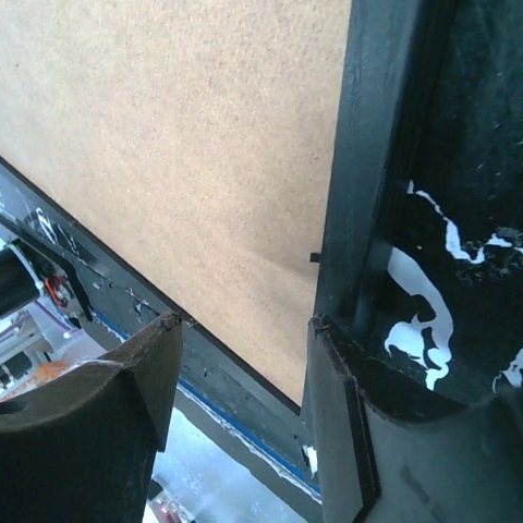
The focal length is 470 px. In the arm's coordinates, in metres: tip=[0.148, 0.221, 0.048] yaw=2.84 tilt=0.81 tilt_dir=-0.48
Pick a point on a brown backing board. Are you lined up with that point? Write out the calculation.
Brown backing board: pixel (157, 106)
Going straight down, the gripper lands at: (308, 272)
Gap right in the image ≈ -0.075 m
Gap up in the image ≈ 0.039 m
Image right, in the arm's axes = (cos(yaw), sin(yaw)) = (cos(2.84), sin(2.84)) = (-0.955, 0.297)
Image up, in the arm's axes = (-sin(yaw), cos(yaw)) = (-0.297, -0.955)
Move = gap right · image right + gap up · image up = -0.075 · (-0.955, 0.297) + 0.039 · (-0.297, -0.955) = (0.060, -0.060) m
Target = tip + move = (0.148, 0.221) + (0.060, -0.060) = (0.208, 0.161) m
Distance to move = √(0.060² + (-0.060)²) = 0.085 m
Lined up (within 0.02 m)? 0.085 ≥ 0.02, so no
